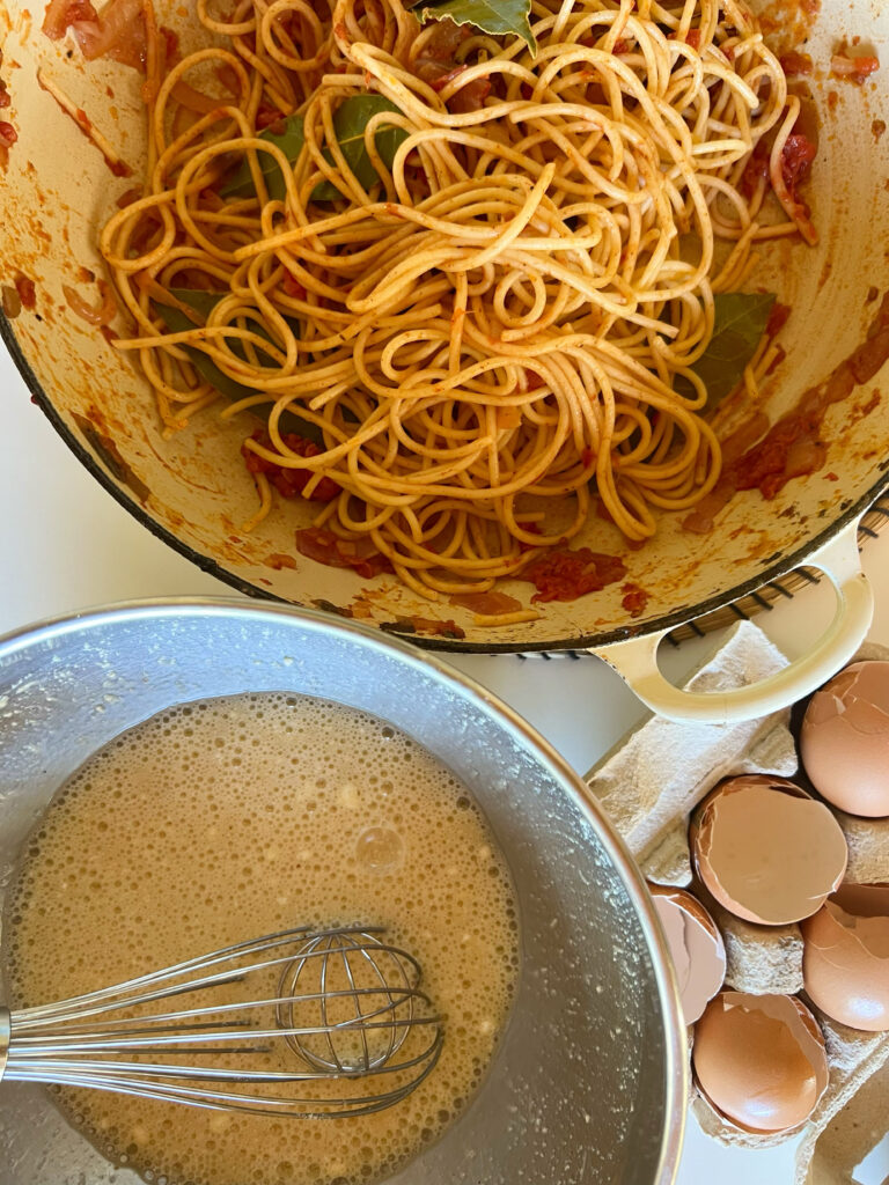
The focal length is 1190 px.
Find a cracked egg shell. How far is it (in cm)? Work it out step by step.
Location: (768, 848)
Edges: (703, 801), (829, 893)
Size in pixels = √((829 − 703)² + (893 − 801)²) = 156 px
True size ≈ 5.0 cm
Depth = focal length × true size / size in pixels = 1190 × 5.0 / 156 = 38.1 cm
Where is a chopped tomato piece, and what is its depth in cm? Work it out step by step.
Location: (572, 574)
Edges: (520, 579), (624, 566)
Size in pixels = √((624 − 520)² + (579 − 566)²) = 105 px
True size ≈ 3.3 cm
Depth = focal length × true size / size in pixels = 1190 × 3.3 / 105 = 37.4 cm
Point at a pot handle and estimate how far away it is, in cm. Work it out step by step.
Location: (777, 684)
Edges: (646, 705), (872, 601)
Size in pixels = √((872 − 646)² + (705 − 601)²) = 249 px
True size ≈ 7.1 cm
Depth = focal length × true size / size in pixels = 1190 × 7.1 / 249 = 33.9 cm
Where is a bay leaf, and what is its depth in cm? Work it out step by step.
Location: (346, 139)
Edges: (220, 191), (403, 130)
Size in pixels = √((403 − 220)² + (191 − 130)²) = 193 px
True size ≈ 6.1 cm
Depth = focal length × true size / size in pixels = 1190 × 6.1 / 193 = 37.6 cm
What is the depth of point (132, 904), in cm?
36.1
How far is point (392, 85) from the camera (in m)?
0.362
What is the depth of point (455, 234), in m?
0.364
